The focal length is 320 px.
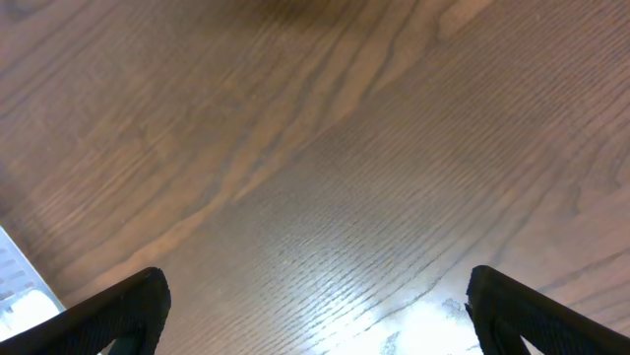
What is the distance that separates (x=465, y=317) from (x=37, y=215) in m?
0.410

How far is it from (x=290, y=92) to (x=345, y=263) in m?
0.156

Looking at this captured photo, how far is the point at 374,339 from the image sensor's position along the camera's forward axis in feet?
0.946

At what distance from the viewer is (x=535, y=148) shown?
0.256 meters

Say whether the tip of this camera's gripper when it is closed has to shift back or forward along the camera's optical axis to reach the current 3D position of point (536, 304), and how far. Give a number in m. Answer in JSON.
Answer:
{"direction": "back", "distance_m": 0.024}

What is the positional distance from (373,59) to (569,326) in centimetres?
23.4

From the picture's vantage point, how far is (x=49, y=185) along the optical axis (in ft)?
0.988

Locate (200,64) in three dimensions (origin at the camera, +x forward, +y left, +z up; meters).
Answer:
(0.274, 0.096, 0.096)

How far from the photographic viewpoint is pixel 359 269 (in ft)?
0.925

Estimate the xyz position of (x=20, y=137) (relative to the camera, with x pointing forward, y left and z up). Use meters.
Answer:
(0.298, 0.275, 0.036)

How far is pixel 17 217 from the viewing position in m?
0.308

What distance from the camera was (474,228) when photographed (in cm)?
26.8

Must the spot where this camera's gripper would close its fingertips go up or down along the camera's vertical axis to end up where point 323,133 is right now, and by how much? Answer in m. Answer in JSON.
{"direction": "up", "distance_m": 0.071}

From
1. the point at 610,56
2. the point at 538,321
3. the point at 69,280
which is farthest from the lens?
the point at 69,280

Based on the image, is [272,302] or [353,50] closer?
[353,50]

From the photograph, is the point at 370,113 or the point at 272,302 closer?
the point at 370,113

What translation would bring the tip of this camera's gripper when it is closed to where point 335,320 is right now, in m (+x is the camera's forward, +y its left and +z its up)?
(0.195, -0.021, -0.097)

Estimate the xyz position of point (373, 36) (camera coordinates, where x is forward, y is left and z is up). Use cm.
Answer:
(25.8, -5.0, 11.3)

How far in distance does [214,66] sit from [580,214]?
32.9cm

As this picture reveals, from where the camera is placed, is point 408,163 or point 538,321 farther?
point 408,163

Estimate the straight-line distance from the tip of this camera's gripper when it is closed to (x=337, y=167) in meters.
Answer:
0.185

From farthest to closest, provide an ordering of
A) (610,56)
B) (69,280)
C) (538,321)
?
1. (69,280)
2. (610,56)
3. (538,321)

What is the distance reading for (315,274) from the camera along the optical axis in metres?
0.287

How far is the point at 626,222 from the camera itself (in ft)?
0.841

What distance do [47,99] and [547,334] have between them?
0.384 metres

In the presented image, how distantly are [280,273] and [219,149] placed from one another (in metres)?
0.124

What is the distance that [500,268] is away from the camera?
0.270 m
